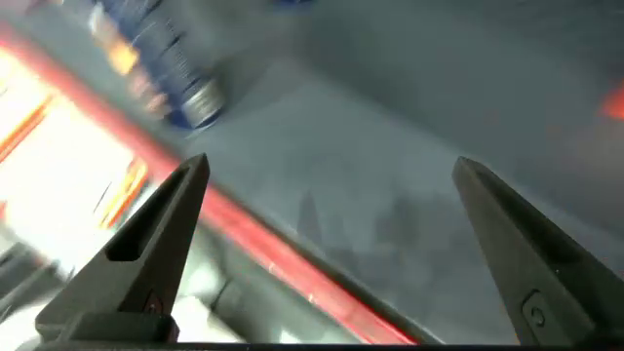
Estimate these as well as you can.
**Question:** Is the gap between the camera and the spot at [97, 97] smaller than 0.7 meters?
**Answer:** Yes.

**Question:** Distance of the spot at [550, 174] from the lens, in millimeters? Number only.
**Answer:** 219

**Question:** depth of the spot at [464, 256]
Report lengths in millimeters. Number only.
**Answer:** 209

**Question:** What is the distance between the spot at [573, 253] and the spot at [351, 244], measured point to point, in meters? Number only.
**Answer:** 0.147

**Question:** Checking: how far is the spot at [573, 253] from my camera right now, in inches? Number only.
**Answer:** 3.1

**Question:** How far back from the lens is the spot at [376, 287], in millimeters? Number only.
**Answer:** 208

